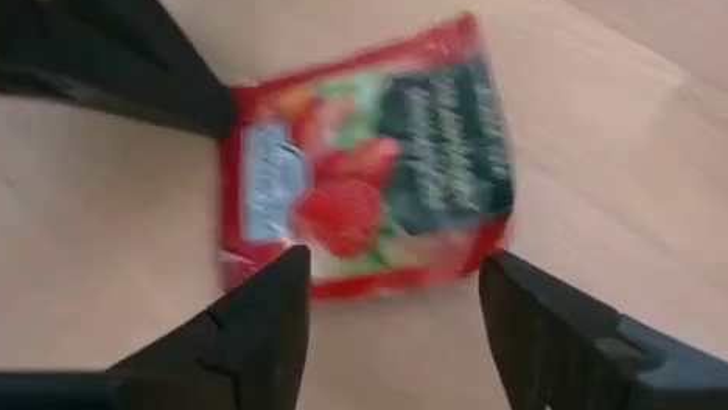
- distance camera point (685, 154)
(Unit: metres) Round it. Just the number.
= 0.13
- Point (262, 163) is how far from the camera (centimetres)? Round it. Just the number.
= 14
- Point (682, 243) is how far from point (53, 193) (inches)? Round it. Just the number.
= 7
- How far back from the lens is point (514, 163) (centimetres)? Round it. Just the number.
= 13
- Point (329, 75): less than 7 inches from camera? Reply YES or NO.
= YES
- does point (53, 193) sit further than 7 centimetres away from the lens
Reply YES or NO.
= YES
